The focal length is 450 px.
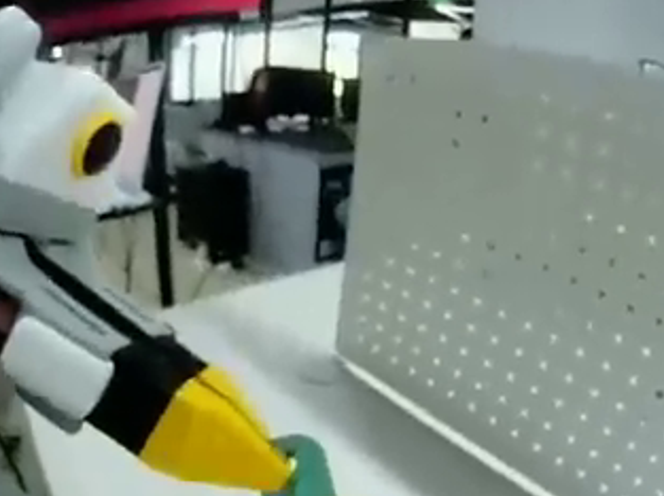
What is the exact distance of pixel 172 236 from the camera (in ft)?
10.069

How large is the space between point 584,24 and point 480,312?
8.599ft

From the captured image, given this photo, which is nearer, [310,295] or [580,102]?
[580,102]

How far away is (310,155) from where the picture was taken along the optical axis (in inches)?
92.67

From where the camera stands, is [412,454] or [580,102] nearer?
[580,102]

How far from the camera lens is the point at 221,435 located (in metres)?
0.116

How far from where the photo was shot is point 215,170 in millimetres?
2646

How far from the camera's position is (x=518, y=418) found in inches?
14.30

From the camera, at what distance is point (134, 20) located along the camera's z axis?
64.7 centimetres

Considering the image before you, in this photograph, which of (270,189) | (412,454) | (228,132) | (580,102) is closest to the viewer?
(580,102)

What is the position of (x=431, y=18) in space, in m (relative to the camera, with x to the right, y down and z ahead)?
(0.881, -1.991, 3.452)

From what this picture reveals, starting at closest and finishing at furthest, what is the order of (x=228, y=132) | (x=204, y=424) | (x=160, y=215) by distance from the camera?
(x=204, y=424), (x=160, y=215), (x=228, y=132)

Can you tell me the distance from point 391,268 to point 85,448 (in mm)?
353

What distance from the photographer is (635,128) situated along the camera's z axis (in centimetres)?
25.5

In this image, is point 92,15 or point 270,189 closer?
point 92,15

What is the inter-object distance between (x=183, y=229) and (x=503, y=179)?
276.5cm

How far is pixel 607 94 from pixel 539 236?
0.411ft

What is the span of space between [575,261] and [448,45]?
207 mm

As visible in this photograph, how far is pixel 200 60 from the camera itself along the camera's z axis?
497.6 centimetres

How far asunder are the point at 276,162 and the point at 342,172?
1.325 ft

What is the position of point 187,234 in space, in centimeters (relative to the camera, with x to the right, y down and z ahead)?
(-94.4, -10.0, 285.3)

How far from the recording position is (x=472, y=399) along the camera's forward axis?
1.318 feet

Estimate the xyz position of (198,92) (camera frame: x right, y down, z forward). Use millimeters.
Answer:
(-1564, -1909, 5024)
